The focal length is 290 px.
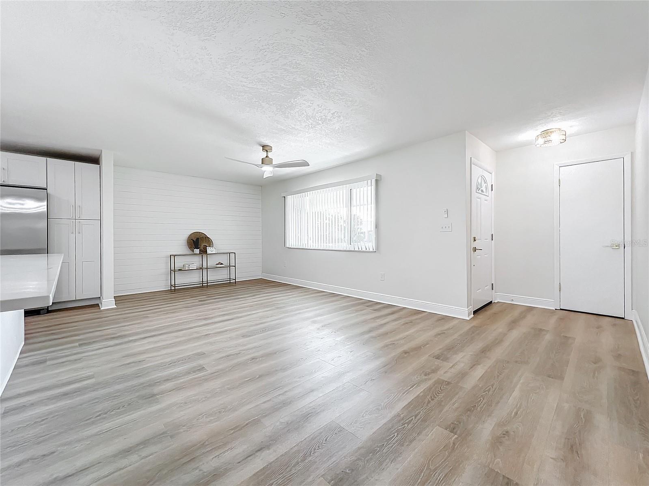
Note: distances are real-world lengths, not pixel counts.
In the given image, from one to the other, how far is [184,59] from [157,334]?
290 centimetres

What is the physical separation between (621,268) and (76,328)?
7.14 meters

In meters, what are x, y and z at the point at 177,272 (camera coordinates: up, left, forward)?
(-0.68, 3.36, 6.54)

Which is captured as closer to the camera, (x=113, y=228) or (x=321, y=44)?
(x=321, y=44)

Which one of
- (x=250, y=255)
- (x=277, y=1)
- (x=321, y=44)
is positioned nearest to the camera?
(x=277, y=1)

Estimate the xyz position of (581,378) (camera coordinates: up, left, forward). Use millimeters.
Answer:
(-1095, -2079, 2305)

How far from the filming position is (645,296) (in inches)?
107

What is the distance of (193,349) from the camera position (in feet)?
9.53

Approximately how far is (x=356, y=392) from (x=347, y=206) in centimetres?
388

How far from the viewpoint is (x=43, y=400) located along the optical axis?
2.03 m

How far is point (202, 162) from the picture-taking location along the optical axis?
5457 mm

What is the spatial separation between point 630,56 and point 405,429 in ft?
10.8

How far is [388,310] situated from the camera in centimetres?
442

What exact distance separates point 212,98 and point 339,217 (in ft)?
10.7

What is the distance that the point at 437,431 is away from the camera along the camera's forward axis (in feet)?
5.50

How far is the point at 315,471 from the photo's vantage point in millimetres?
1397

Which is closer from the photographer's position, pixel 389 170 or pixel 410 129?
pixel 410 129

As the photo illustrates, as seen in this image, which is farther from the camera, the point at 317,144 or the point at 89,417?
the point at 317,144

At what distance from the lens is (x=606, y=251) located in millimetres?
3922

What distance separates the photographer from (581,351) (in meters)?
2.82

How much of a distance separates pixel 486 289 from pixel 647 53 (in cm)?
329

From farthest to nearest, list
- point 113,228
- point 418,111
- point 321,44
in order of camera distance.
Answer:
1. point 113,228
2. point 418,111
3. point 321,44

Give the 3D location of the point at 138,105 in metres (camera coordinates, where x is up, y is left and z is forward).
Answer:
(1.48, 2.00, 3.06)
